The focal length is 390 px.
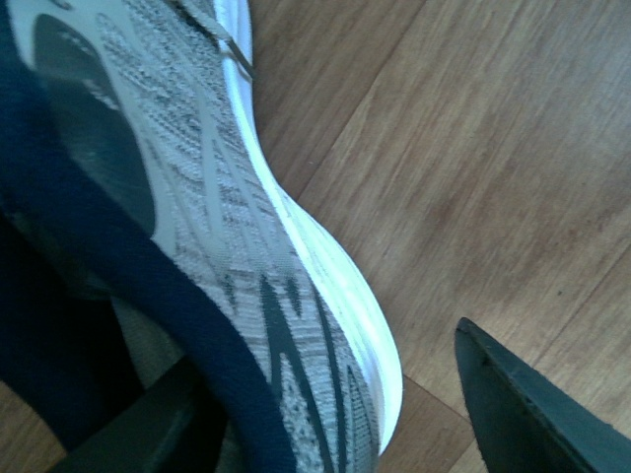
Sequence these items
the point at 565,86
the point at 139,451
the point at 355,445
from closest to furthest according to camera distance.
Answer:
the point at 139,451 < the point at 355,445 < the point at 565,86

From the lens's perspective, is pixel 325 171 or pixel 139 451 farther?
pixel 325 171

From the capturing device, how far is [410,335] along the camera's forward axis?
5.73 inches

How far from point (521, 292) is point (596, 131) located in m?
0.061

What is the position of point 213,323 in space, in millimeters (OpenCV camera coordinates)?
(-16, 13, 60)

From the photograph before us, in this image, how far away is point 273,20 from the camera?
14.7cm

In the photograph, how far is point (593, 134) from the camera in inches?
5.24

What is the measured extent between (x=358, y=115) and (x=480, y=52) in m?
0.048

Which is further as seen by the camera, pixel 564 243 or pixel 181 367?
pixel 564 243

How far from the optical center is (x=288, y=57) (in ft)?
0.482

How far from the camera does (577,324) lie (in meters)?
0.137

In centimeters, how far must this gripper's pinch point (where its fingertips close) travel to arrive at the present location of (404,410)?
6.8

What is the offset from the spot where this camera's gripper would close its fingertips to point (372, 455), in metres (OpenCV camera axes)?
(0.005, 0.027, -0.010)

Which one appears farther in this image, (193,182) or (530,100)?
(530,100)

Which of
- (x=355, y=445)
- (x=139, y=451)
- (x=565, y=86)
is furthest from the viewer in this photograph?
(x=565, y=86)

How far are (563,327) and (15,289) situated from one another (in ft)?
0.538

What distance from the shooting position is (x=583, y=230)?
13.5 cm

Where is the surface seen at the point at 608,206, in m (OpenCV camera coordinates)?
(0.101, -0.012, 0.133)

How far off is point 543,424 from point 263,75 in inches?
5.44

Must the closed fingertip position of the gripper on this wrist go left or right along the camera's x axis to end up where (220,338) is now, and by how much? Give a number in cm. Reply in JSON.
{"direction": "left", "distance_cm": 2.3}

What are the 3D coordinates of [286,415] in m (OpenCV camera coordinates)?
(-0.005, 0.028, 0.064)

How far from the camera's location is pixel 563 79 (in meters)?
0.134

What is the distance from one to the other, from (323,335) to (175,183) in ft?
0.142

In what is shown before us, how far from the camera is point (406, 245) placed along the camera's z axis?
0.472 feet

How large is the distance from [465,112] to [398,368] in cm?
9.6

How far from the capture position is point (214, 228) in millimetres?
70

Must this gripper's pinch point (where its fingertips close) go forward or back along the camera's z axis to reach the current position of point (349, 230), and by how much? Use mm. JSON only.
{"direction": "forward", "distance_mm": 46}
